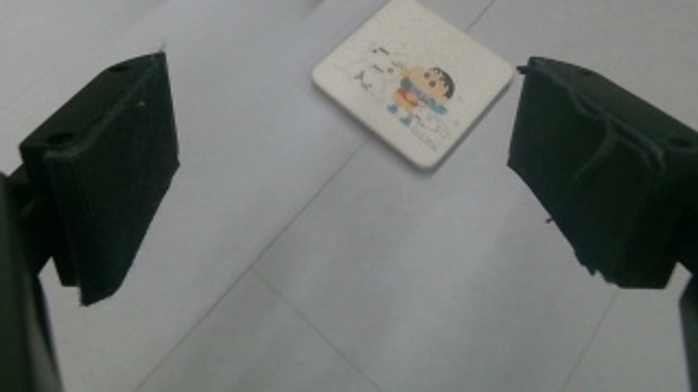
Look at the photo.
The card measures 58 millimetres across.
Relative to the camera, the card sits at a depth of 181 millimetres.
